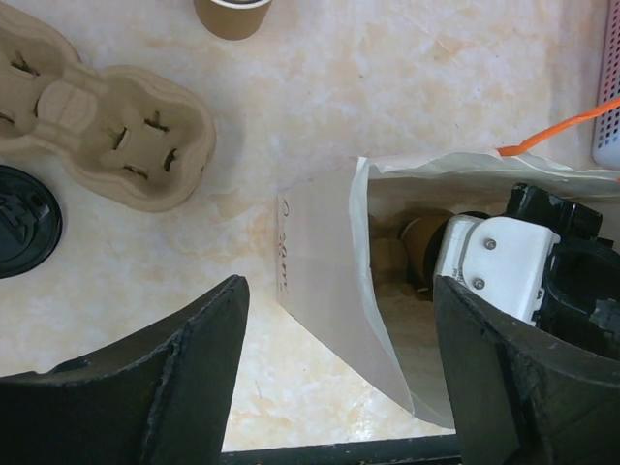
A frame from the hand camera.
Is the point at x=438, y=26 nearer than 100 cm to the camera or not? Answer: yes
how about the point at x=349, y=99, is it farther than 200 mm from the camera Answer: yes
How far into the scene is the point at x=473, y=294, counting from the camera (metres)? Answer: Looks like 0.120 m.
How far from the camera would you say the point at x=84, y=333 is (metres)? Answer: Close to 0.390 m.
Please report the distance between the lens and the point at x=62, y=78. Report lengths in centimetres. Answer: Close to 33.7 cm.
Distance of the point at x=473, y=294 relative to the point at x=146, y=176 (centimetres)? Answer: The distance is about 32.8 cm.
